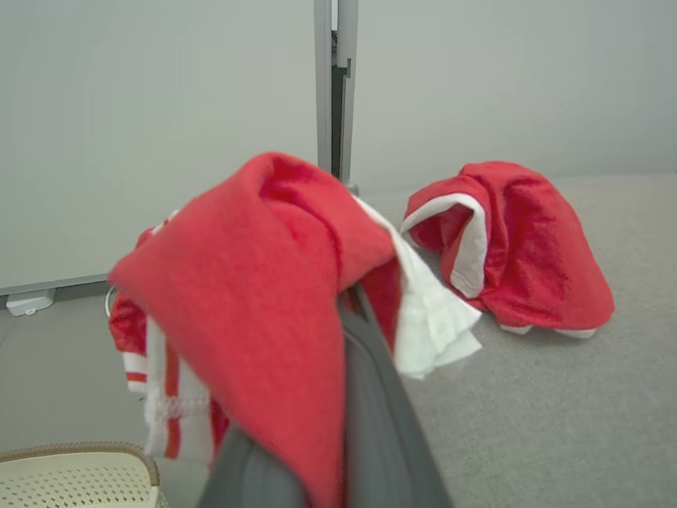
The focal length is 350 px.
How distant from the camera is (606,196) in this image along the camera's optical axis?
0.49 metres

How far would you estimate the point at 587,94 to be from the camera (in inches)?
30.86

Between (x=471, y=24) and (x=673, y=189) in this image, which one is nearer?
(x=673, y=189)

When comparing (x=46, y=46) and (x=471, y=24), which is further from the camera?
(x=471, y=24)

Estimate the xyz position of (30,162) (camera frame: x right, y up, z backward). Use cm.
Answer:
(-57.2, 17.0, -60.1)

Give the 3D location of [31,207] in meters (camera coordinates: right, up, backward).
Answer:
(-0.614, 0.092, -0.649)

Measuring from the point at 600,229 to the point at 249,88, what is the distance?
590mm

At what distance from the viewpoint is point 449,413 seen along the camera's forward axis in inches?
9.72

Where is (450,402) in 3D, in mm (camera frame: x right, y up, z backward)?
(82, -109, -253)

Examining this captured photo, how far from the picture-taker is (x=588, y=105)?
80.4cm

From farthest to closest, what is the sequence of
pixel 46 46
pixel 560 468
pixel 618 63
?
pixel 618 63 > pixel 46 46 > pixel 560 468

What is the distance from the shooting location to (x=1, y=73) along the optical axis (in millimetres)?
510

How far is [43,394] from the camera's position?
0.62 m

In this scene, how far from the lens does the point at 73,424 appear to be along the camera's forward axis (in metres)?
0.58

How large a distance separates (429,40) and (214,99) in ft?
1.37

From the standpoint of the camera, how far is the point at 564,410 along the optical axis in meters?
0.24

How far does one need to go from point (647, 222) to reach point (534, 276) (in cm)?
28.6

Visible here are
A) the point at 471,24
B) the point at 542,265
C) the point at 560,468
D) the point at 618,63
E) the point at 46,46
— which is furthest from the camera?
the point at 618,63

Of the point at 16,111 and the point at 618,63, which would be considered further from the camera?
the point at 618,63

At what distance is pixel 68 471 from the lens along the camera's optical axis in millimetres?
423

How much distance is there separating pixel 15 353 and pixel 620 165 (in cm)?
156.7

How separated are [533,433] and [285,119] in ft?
2.08

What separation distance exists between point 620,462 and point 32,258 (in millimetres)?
993
